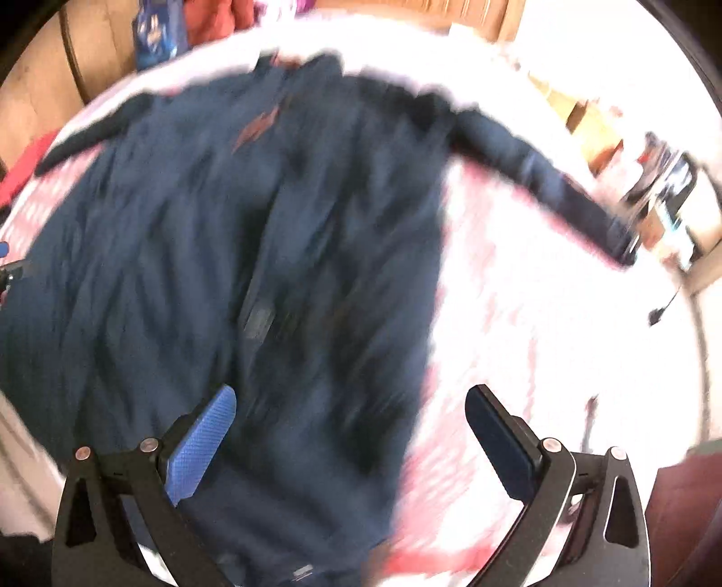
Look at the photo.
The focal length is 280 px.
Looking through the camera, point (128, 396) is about 16.7 cm away.
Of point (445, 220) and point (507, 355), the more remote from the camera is point (445, 220).
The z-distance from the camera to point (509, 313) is 23.8 cm.
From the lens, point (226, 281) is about 21.1 cm away.
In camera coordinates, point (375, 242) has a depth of 22.1 cm.
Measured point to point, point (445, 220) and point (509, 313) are 11.6 cm apart.
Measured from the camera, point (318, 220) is 23.0 cm away.
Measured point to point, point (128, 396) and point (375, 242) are 25.1 cm apart.
